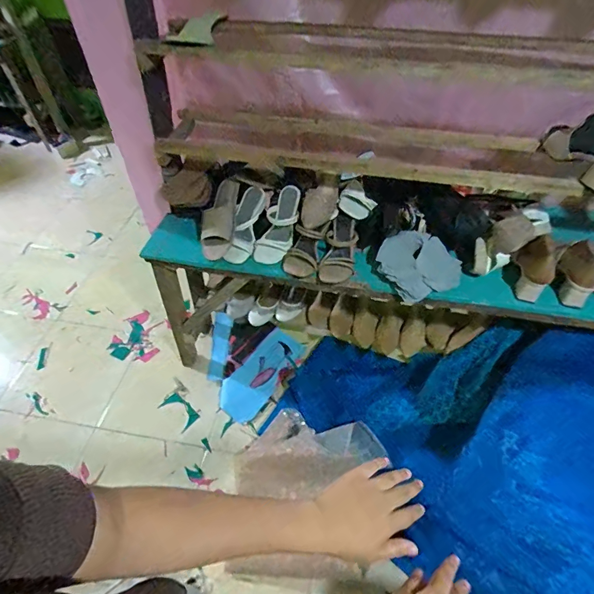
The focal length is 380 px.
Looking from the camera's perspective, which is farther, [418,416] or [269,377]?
[269,377]

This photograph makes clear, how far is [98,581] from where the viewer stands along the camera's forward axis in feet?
1.032

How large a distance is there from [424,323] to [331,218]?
1.738 ft

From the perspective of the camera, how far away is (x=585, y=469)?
73.3cm

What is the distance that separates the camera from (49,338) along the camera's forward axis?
153.8 cm

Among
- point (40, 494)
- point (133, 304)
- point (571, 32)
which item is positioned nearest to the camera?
point (40, 494)

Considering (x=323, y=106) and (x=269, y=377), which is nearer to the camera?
(x=323, y=106)

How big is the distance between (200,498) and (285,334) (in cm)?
112.4

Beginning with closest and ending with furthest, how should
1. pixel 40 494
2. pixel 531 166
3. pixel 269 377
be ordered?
pixel 40 494 < pixel 531 166 < pixel 269 377

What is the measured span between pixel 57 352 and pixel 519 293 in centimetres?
157.8

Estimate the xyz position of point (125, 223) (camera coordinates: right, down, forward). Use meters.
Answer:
(-0.874, -0.376, 1.943)

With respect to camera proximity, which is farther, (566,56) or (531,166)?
(531,166)

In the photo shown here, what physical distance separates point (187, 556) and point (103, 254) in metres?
1.697

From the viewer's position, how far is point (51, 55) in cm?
182.1

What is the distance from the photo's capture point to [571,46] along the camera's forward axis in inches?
33.65

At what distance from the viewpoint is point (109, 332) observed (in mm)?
1550

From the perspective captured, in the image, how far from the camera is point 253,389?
53.80 inches

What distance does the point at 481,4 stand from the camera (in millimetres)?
832

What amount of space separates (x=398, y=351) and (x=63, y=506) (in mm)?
1189

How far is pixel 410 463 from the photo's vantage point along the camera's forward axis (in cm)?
112.5

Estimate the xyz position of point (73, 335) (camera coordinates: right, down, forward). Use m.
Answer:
(-0.899, 0.155, 1.541)

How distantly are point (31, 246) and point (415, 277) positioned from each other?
185.0 cm

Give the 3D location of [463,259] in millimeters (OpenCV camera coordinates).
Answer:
(406, -92, 931)
